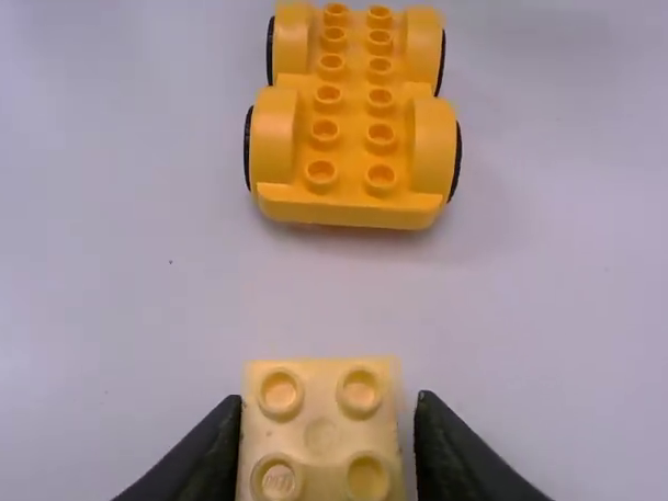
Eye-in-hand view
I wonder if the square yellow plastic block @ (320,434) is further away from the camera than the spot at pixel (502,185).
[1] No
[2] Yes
1
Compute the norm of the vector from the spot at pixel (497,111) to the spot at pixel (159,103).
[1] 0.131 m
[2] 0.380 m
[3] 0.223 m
1
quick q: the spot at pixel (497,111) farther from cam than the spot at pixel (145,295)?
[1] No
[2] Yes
2
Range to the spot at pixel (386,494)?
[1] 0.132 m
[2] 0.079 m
2
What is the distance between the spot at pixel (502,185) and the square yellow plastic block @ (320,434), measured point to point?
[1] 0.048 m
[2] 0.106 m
2
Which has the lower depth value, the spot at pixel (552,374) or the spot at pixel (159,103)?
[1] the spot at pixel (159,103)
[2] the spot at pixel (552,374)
2
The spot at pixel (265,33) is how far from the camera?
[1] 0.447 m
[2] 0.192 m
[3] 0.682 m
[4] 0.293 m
2
